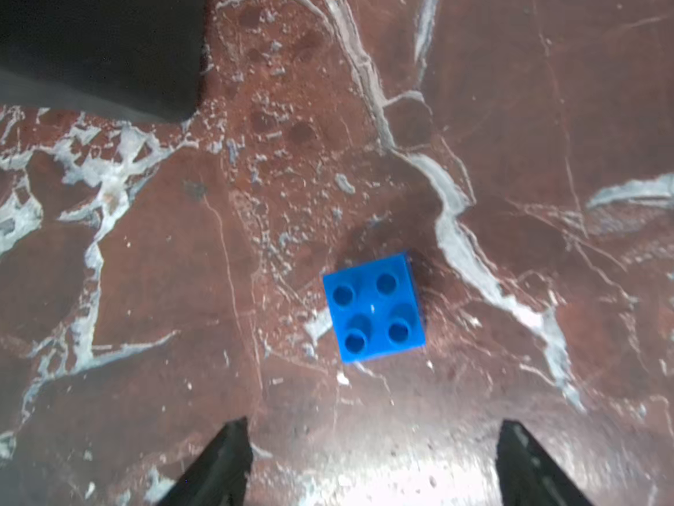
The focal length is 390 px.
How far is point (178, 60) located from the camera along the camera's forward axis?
0.15 m

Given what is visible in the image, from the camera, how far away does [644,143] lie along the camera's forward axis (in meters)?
0.13

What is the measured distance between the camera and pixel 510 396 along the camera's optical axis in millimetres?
154

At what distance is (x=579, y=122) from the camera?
13.8 cm

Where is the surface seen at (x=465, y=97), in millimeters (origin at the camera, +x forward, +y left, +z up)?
(147, -51, 58)

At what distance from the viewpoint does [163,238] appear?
0.607 feet

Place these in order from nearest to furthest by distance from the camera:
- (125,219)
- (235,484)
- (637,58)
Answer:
(235,484) → (637,58) → (125,219)

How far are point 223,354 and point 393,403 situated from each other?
0.08m

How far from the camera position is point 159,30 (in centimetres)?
13.7

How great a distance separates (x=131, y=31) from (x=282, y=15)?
0.208 feet

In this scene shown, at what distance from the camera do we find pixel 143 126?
18.2 centimetres

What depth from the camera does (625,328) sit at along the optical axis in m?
0.14

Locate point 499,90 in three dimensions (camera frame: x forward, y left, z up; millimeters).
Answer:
(144, -64, 59)

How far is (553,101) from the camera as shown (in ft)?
0.46

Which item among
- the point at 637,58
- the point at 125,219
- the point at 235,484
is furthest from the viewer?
the point at 125,219

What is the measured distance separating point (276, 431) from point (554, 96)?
17.2 cm

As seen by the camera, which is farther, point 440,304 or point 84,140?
point 84,140

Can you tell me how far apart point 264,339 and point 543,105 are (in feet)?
0.48

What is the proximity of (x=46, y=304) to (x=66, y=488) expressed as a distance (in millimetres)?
83

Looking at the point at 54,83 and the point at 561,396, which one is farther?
the point at 561,396

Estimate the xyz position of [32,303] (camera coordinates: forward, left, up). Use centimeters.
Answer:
(20.6, 14.7, -2.1)

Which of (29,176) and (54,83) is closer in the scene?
(54,83)
